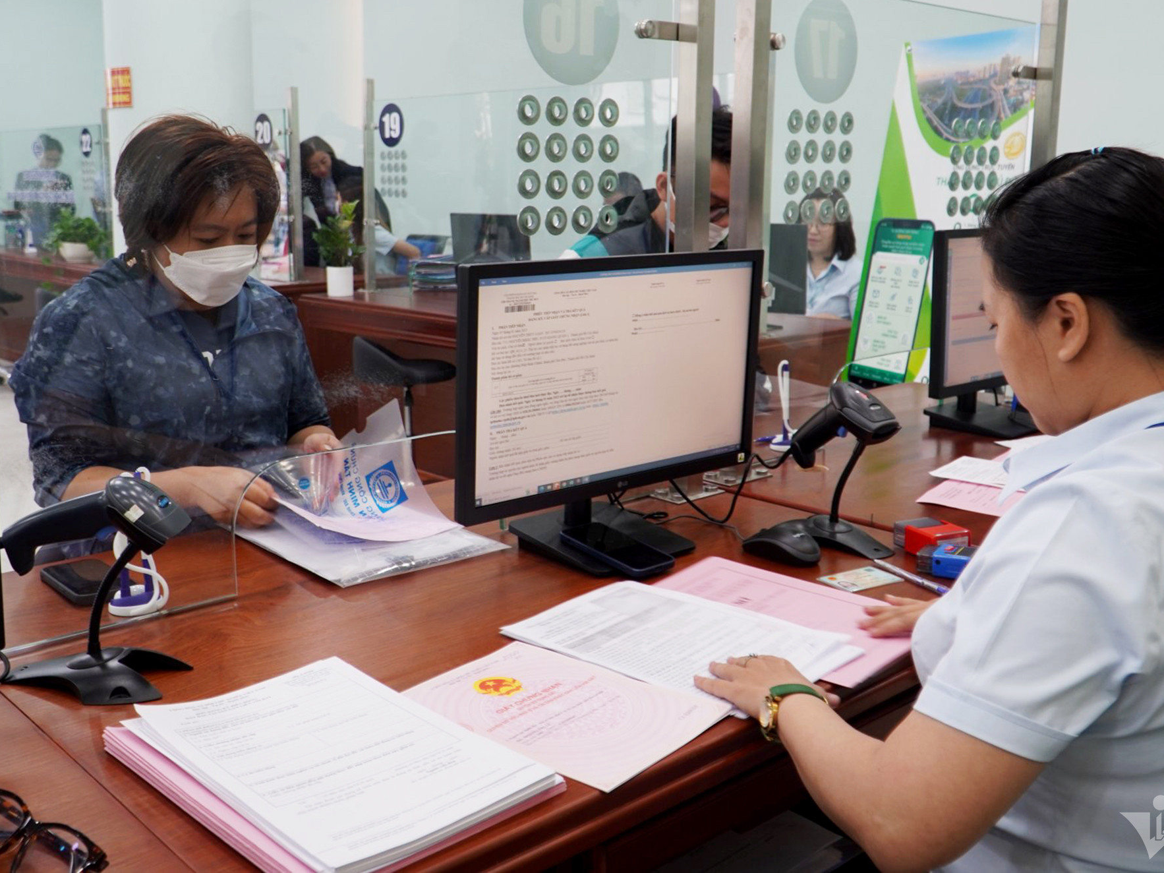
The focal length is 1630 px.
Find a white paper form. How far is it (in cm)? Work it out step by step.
Position in the image: (673, 634)
Edges: (502, 629), (861, 653)
Apparent size = √((861 − 502)² + (653 − 629)²) = 360 px
Actual size ≈ 35.9 cm
Depth = focal length × actual size ÷ apparent size = 1630 × 35.9 ÷ 360 = 162.5 cm
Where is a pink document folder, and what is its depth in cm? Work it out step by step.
Position in the image: (795, 609)
Edges: (687, 567), (905, 654)
Apparent size = √((905 − 687)² + (654 − 567)²) = 235 px
Actual size ≈ 25.1 cm
Depth = focal length × actual size ÷ apparent size = 1630 × 25.1 ÷ 235 = 174.1 cm
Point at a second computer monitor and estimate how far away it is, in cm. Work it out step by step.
Position in the image: (963, 340)
Edges: (948, 229), (979, 432)
Apparent size = √((979 − 948)² + (432 − 229)²) = 205 px
Actual size ≈ 31.4 cm
Depth = focal length × actual size ÷ apparent size = 1630 × 31.4 ÷ 205 = 249.7 cm
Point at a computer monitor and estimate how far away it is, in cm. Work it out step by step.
Position in the image: (601, 385)
Edges: (456, 482), (762, 274)
Apparent size = √((762 − 456)² + (482 − 274)²) = 370 px
Actual size ≈ 41.2 cm
Depth = focal length × actual size ÷ apparent size = 1630 × 41.2 ÷ 370 = 181.5 cm
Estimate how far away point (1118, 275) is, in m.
1.391
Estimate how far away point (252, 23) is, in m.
2.627
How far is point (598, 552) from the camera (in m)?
1.819
